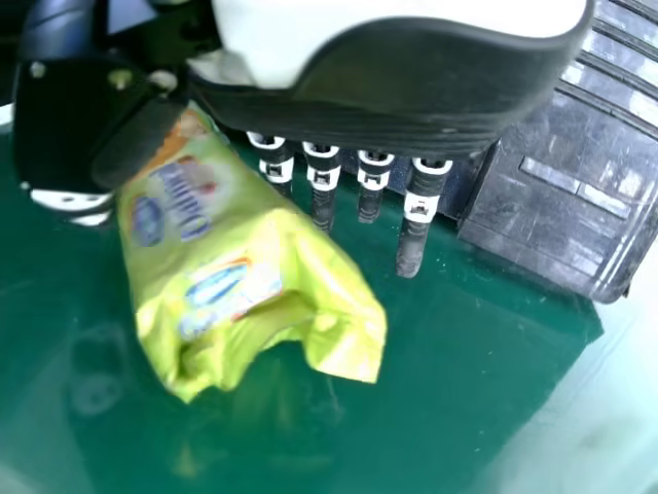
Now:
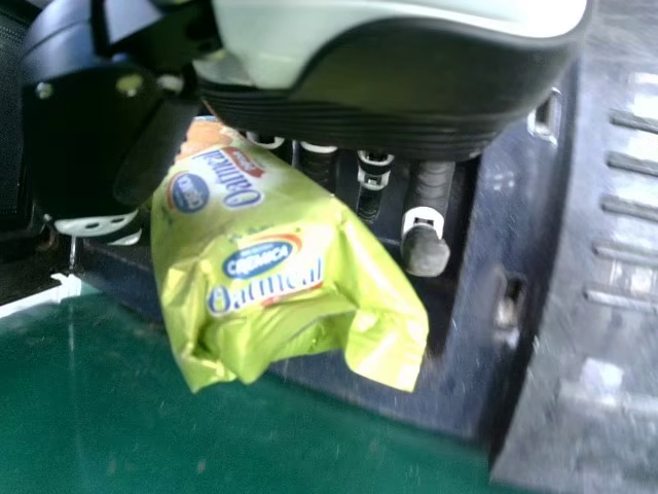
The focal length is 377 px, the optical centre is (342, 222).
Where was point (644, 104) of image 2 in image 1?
out of view
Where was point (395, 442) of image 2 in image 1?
[384, 211]
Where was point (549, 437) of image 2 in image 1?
[516, 220]
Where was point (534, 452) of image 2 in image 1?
[501, 232]
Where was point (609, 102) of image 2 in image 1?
out of view
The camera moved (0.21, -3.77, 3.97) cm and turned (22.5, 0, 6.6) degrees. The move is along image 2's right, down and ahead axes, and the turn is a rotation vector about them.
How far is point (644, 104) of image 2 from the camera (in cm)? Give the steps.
Match in image 1: out of view, so can't triangulate
Depth by eye ≈ 11.8 cm
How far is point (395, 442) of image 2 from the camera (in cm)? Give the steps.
Match in image 1: (384, 211)
Lens distortion: too large to triangulate
Depth by eye ≈ 17.9 cm
